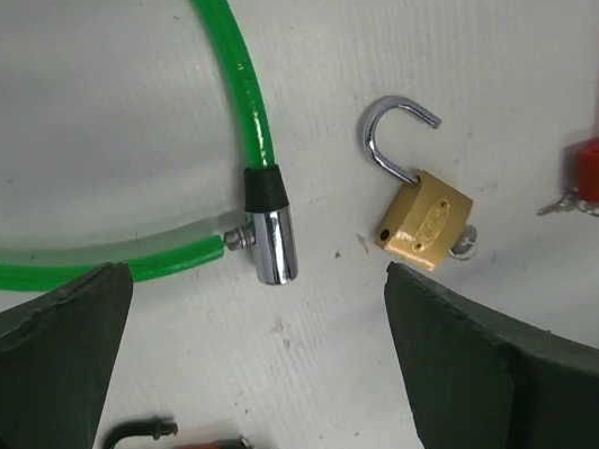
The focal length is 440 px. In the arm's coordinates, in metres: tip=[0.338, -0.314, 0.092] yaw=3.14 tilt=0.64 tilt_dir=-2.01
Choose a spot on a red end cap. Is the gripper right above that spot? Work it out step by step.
Red end cap: pixel (596, 158)
Spot straight below the gripper: (211, 211)
Error right in the image ≈ 0.224 m
Error up in the image ≈ 0.019 m
Image right, in the arm's axes = (cos(yaw), sin(yaw)) = (cos(3.14), sin(3.14)) = (-1.000, 0.002)
Image up, in the arm's axes = (-sin(yaw), cos(yaw)) = (-0.002, -1.000)
Move = error right * image right + error up * image up = 0.224 * (-1.000, 0.002) + 0.019 * (-0.002, -1.000) = (-0.224, -0.019) m
New position = tip + move = (0.338, -0.314) + (-0.224, -0.019) = (0.114, -0.333) m
Length of the move = sqrt((-0.224)^2 + (-0.019)^2) = 0.225 m
Lined up (within 0.02 m)? 0.225 >= 0.02, so no
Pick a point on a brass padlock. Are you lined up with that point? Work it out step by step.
Brass padlock: pixel (423, 227)
Spot straight below the gripper: (211, 211)
Error right in the image ≈ 0.112 m
Error up in the image ≈ -0.014 m
Image right, in the arm's axes = (cos(yaw), sin(yaw)) = (cos(3.14), sin(3.14)) = (-1.000, 0.002)
Image up, in the arm's axes = (-sin(yaw), cos(yaw)) = (-0.002, -1.000)
Move = error right * image right + error up * image up = 0.112 * (-1.000, 0.002) + (-0.014) * (-0.002, -1.000) = (-0.112, 0.014) m
New position = tip + move = (0.338, -0.314) + (-0.112, 0.014) = (0.226, -0.300) m
Length of the move = sqrt((-0.112)^2 + 0.014^2) = 0.113 m
Lined up (within 0.02 m)? 0.113 >= 0.02, so no
